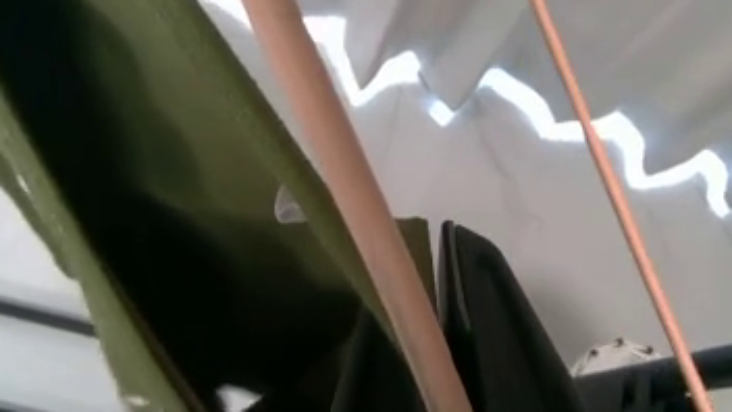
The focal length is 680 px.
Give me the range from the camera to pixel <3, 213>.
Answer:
101.7 centimeters or so.
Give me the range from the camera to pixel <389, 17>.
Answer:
107.3 centimeters or so.
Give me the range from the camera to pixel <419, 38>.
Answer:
115.7 centimeters or so.
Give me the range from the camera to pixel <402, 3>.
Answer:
105.0 centimeters or so.
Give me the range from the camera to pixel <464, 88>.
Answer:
118.7 centimeters or so.
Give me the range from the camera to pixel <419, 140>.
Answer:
122.3 centimeters or so.
